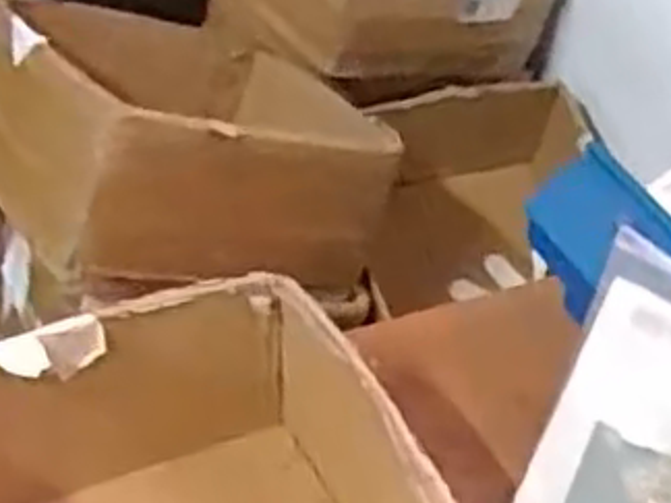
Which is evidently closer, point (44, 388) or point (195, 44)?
point (44, 388)

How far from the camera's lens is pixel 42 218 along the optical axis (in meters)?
1.15

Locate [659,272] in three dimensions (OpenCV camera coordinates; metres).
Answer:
(0.247, 0.015, 0.983)

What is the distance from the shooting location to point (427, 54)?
149.8cm

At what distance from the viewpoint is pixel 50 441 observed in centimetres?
101.9

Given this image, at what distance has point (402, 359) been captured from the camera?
126.6 cm

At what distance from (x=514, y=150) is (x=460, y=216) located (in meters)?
0.11

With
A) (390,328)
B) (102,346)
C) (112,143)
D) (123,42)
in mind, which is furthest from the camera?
(123,42)

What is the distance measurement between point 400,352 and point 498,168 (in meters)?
0.42

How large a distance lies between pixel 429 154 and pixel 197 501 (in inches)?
24.49

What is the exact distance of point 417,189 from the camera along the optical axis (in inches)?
61.73

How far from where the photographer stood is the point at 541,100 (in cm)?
153.2

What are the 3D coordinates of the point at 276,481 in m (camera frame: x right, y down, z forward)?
(-0.049, 0.193, 1.102)

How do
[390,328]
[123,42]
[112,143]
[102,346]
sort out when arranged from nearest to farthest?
1. [102,346]
2. [112,143]
3. [390,328]
4. [123,42]

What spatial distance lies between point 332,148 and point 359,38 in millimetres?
211

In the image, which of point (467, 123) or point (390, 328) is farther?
point (467, 123)

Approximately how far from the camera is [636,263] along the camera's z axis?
0.99 m

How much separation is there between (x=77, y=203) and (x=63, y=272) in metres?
0.06

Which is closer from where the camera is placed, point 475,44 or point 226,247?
point 226,247

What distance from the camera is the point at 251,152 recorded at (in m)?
1.15

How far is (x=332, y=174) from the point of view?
3.942 ft

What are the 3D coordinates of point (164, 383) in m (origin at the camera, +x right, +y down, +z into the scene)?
(-0.131, 0.103, 1.028)

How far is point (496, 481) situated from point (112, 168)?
0.43 meters
